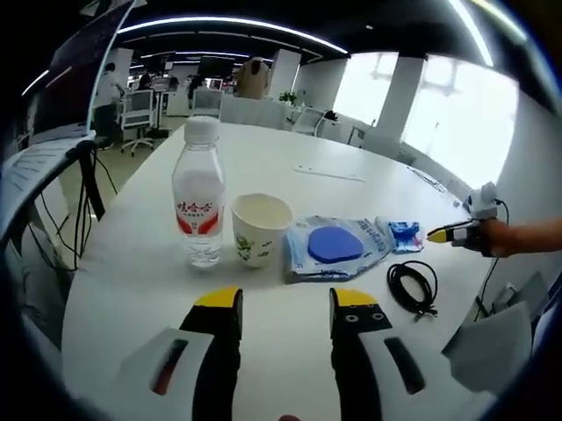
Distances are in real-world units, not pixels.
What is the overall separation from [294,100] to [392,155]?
2.42 metres

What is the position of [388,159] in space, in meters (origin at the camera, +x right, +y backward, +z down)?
(0.864, -1.358, -0.424)

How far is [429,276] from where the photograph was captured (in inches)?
11.52

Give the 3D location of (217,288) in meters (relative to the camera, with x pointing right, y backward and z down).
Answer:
(-0.083, -0.199, 0.095)

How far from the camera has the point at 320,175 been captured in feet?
1.88

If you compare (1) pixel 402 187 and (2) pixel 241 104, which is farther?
(2) pixel 241 104

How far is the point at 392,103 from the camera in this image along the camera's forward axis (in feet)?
8.06

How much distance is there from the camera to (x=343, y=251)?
11.59 inches

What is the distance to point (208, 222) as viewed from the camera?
0.570 ft

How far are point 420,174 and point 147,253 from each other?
1.84 metres

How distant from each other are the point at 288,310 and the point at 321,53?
6.11 m

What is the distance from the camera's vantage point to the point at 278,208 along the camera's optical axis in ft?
0.77

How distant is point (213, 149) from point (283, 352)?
0.699ft

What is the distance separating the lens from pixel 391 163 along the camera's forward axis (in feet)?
4.02

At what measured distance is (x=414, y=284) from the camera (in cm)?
26.9

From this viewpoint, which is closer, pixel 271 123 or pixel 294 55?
pixel 271 123

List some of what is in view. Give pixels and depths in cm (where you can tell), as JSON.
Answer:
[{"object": "clear water bottle", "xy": [198, 197]}, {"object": "thin pale strip", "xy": [329, 173], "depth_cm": 61.6}, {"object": "blue disc", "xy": [334, 247], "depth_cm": 29.5}, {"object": "blue tissue pack", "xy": [404, 234], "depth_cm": 36.8}, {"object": "paper cup", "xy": [261, 228], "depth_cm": 18.9}, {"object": "white table", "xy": [263, 158], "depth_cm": 57.9}]

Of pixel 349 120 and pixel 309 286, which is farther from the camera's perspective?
pixel 349 120
